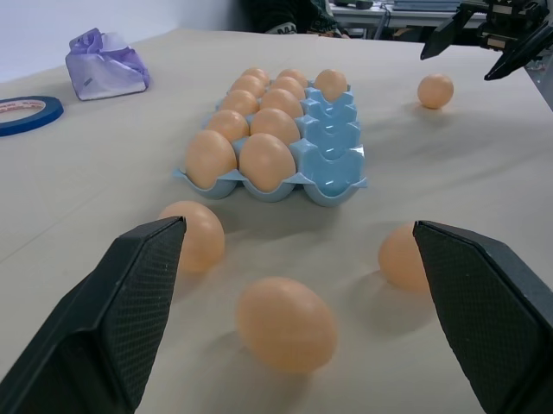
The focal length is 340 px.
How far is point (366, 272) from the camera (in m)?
0.198
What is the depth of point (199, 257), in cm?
19.5
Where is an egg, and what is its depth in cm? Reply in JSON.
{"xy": [287, 327], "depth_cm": 14.0}
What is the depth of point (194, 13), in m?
0.902
